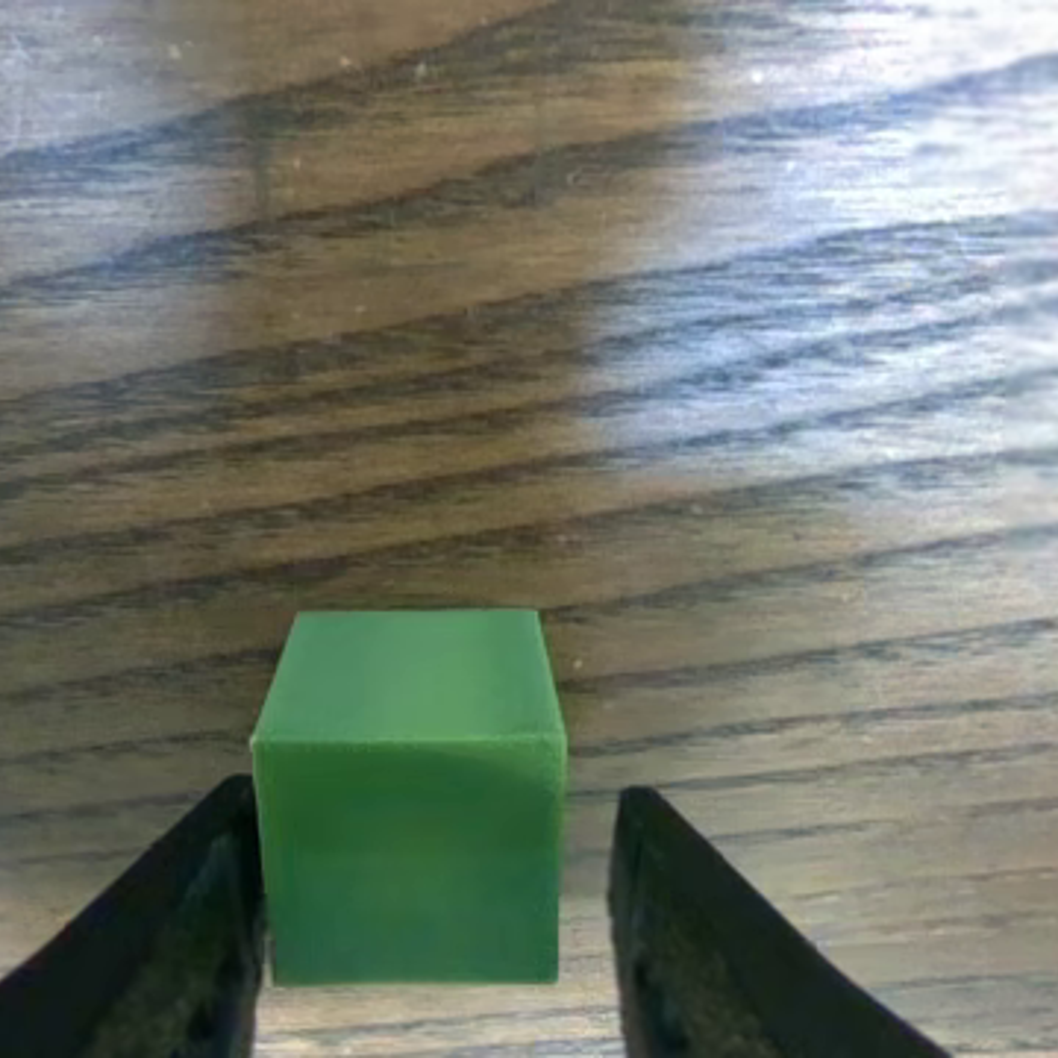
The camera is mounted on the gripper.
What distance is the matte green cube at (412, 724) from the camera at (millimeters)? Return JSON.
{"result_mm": 81}

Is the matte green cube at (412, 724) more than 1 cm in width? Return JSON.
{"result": true}

